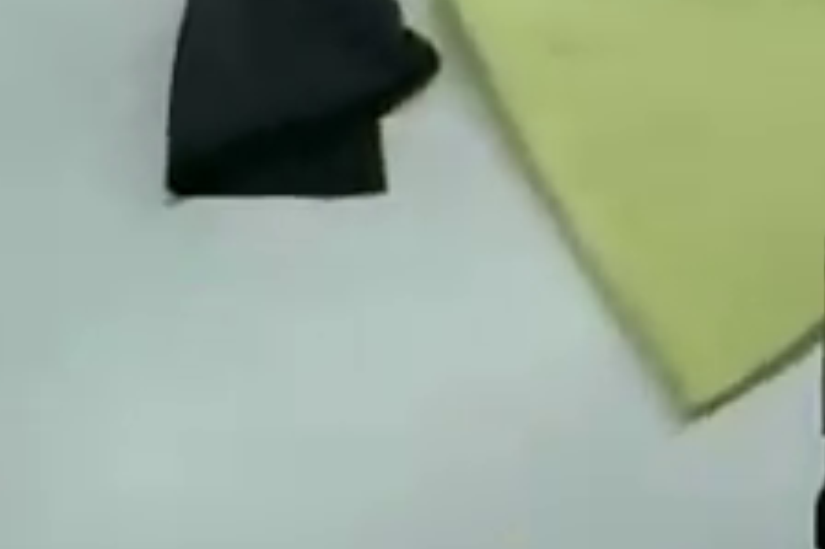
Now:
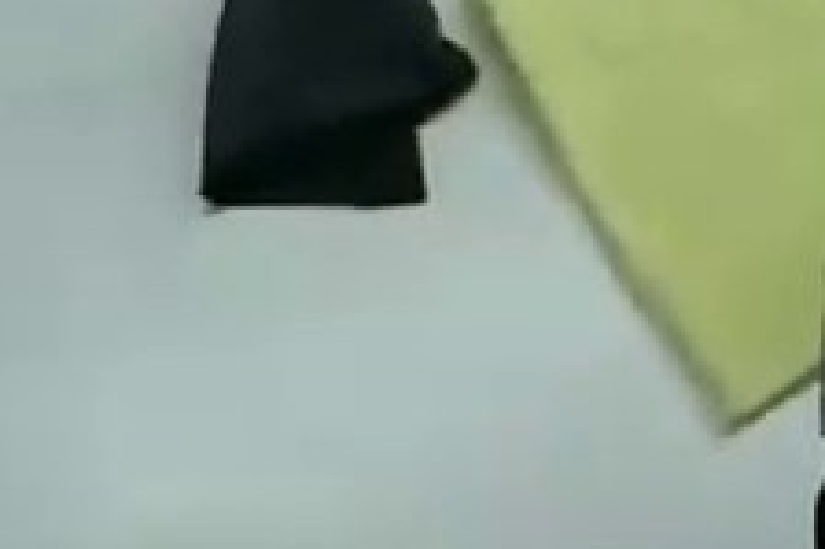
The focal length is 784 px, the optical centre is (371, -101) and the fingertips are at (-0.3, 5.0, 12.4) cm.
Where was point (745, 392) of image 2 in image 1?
[707, 379]
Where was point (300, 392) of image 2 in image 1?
[268, 382]
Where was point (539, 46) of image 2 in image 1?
[503, 36]
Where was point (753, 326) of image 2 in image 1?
[715, 314]
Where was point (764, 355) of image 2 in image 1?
[726, 343]
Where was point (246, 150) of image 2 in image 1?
[211, 141]
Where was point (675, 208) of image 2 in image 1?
[638, 196]
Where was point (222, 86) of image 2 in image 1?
[187, 78]
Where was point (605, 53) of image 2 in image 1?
[570, 42]
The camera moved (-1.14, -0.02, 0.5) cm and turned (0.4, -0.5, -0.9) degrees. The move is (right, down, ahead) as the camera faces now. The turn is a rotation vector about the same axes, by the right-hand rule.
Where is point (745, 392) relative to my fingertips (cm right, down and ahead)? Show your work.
Match in image 1: (707, 379)
Lens distortion: too large to triangulate
Estimated depth ≈ 17.5 cm
Right of the camera ≈ 10.8 cm
Down from the camera ≈ 14.3 cm
Offset = (right, down, depth) − fingertips = (10.8, 14.3, 17.5) − (-0.3, 5.0, 12.4) = (11.1, 9.3, 5.1) cm
Is that point where the fingertips would close? no
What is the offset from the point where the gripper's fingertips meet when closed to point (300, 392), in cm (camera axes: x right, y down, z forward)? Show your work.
Match in image 1: (268, 382)
Lens distortion: too large to triangulate
Estimated depth ≈ 18.9 cm
Right of the camera ≈ -2.0 cm
Down from the camera ≈ 13.9 cm
Offset = (right, down, depth) − fingertips = (-2.0, 13.9, 18.9) − (-0.3, 5.0, 12.4) = (-1.7, 8.9, 6.5) cm
Is that point where the fingertips would close? no
